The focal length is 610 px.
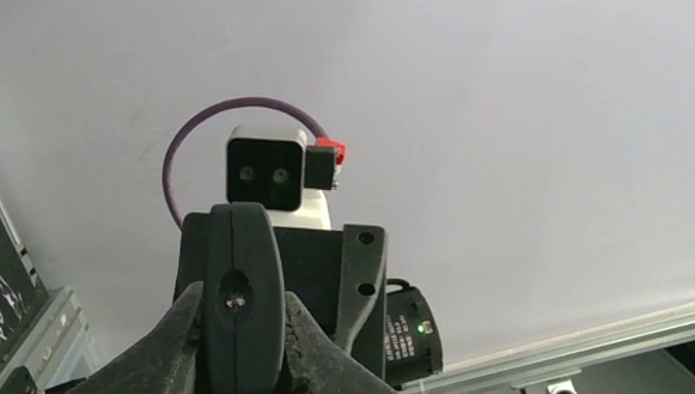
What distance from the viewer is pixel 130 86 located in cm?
73.3

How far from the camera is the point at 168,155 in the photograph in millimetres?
733

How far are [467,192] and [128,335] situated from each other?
52.1 cm

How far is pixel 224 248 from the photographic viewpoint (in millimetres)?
98

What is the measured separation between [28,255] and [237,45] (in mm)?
411

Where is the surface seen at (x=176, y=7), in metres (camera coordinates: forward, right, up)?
(0.708, -0.203, 0.225)

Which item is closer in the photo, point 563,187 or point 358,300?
point 358,300

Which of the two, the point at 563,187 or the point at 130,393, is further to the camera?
the point at 563,187

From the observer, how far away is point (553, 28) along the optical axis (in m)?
0.77

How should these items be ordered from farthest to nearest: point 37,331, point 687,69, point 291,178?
1. point 687,69
2. point 37,331
3. point 291,178

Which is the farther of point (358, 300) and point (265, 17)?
point (265, 17)

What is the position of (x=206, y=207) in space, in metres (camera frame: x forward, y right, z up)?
(0.798, -0.190, -0.014)

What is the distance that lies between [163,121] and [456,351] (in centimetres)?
53.6

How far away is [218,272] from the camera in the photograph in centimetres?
9.6

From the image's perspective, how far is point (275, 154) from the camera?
32.2cm

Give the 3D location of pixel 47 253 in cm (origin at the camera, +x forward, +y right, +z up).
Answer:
(79.5, -41.9, -7.9)

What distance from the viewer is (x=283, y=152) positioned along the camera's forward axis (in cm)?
32.2

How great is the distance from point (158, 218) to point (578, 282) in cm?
59.1

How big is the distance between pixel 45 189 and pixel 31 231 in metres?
0.07

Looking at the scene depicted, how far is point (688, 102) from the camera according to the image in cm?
81.8

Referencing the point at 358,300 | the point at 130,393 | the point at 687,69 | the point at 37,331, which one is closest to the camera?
the point at 130,393

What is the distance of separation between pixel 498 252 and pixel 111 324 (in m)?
0.56

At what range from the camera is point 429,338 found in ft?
1.22
